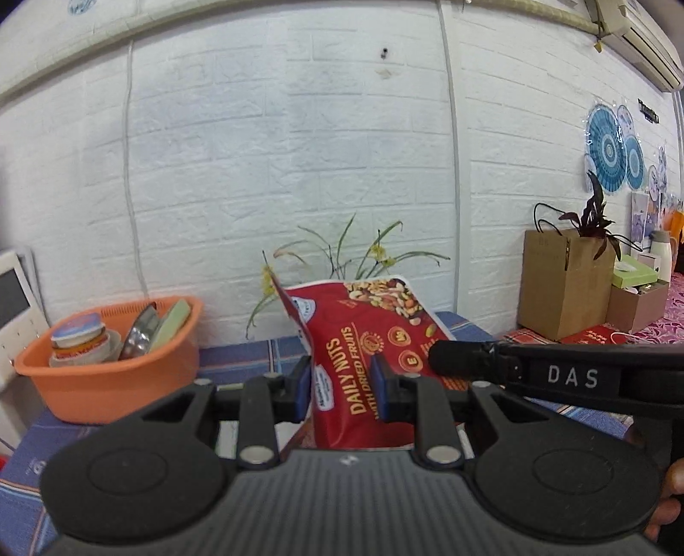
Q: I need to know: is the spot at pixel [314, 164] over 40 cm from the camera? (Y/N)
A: Y
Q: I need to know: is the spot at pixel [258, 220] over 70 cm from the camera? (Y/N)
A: N
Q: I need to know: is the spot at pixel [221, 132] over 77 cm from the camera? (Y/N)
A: N
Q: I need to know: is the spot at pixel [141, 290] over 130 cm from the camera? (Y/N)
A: N
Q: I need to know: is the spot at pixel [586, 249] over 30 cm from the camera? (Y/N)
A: Y
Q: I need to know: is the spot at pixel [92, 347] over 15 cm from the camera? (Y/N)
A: Y
